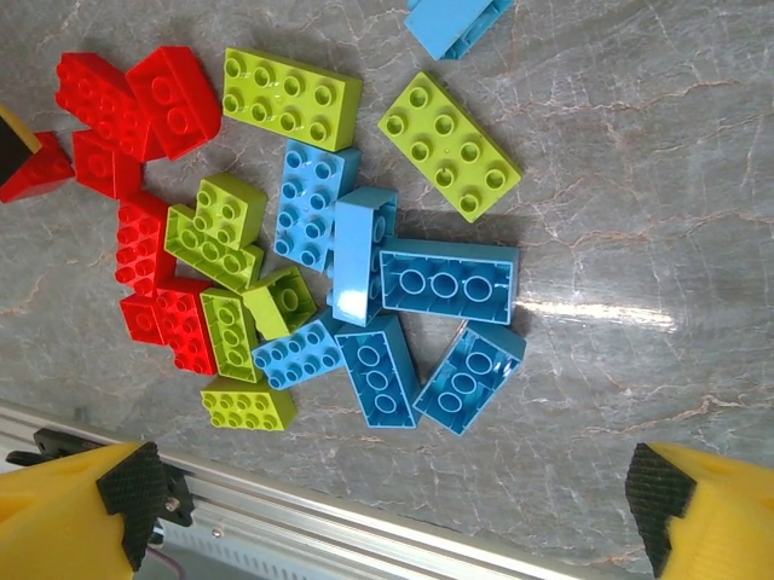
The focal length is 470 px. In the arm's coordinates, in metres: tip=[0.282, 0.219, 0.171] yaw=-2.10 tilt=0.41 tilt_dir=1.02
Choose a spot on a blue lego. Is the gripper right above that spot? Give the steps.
Blue lego: pixel (485, 353)
Spot straight below the gripper: (525, 230)
Offset right in the picture ≈ -0.008 m
Offset up in the picture ≈ -0.057 m
Picture right, in the arm's axes = (cos(yaw), sin(yaw)) = (cos(-2.10), sin(-2.10)) = (-0.505, -0.863)
Picture up, in the arm's axes = (-sin(yaw), cos(yaw)) = (0.863, -0.505)
Move = offset right × picture right + offset up × picture up = -0.008 × (-0.505, -0.863) + (-0.057) × (0.863, -0.505) = (-0.045, 0.036) m
Goal = tip + move = (0.282, 0.219) + (-0.045, 0.036) = (0.237, 0.255) m
Distance to move = √((-0.045)² + 0.036²) = 0.058 m
Lined up (within 0.02 m)? 0.058 ≥ 0.02, so no
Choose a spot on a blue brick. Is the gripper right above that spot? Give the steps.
Blue brick: pixel (318, 175)
Spot straight below the gripper: (525, 230)
Offset right in the picture ≈ -0.095 m
Offset up in the picture ≈ 0.022 m
Picture right, in the arm's axes = (cos(yaw), sin(yaw)) = (cos(-2.10), sin(-2.10)) = (-0.505, -0.863)
Picture up, in the arm's axes = (-sin(yaw), cos(yaw)) = (0.863, -0.505)
Move = offset right × picture right + offset up × picture up = -0.095 × (-0.505, -0.863) + 0.022 × (0.863, -0.505) = (0.067, 0.071) m
Goal = tip + move = (0.282, 0.219) + (0.067, 0.071) = (0.349, 0.290) m
Distance to move = √(0.067² + 0.071²) = 0.098 m
Lined up (within 0.02 m)? 0.098 ≥ 0.02, so no
